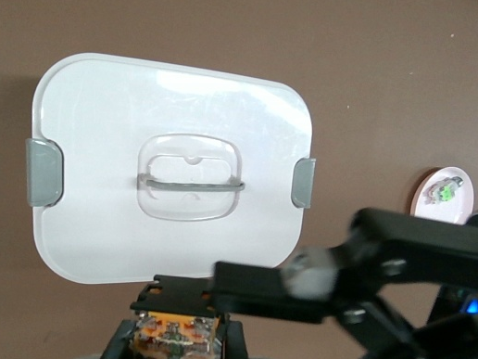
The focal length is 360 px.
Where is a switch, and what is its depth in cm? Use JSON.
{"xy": [179, 336], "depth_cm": 12.6}
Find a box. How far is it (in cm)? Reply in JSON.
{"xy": [88, 205], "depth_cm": 36.6}
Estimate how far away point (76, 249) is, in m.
0.37
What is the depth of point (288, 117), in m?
0.43
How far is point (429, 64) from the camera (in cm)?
69.8
